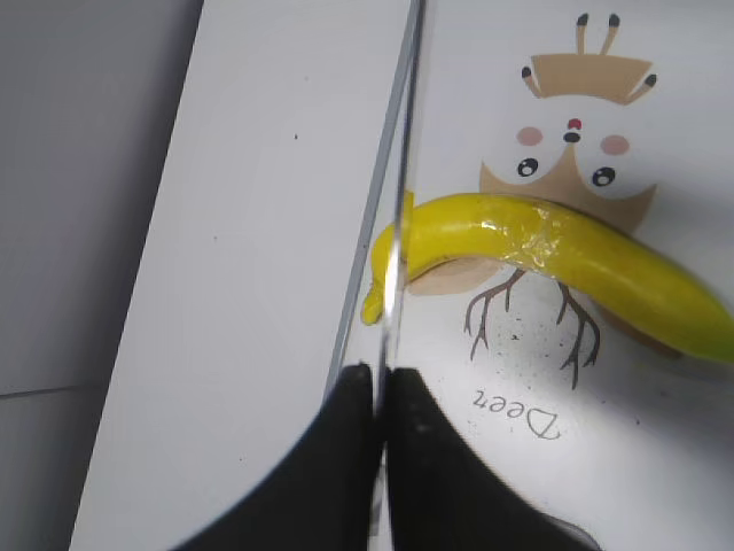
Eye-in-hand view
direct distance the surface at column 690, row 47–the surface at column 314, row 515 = 0.306 m
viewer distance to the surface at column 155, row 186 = 0.448 m
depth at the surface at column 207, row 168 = 0.402 m
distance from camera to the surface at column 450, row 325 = 0.316 m
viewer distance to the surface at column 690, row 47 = 0.285 m
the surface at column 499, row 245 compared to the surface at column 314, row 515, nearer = the surface at column 314, row 515
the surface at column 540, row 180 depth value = 0.304 m
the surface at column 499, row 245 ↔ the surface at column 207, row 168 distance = 0.226 m
